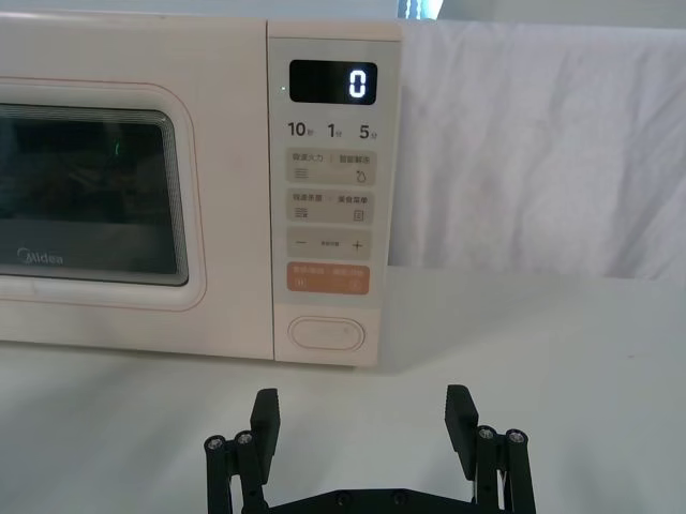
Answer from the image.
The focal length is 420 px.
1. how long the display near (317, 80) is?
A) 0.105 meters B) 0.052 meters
B
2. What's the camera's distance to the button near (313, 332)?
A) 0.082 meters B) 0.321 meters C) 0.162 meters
B
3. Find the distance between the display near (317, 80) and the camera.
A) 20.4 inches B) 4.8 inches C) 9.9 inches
C
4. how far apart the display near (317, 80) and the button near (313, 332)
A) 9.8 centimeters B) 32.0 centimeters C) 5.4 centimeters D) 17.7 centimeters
D
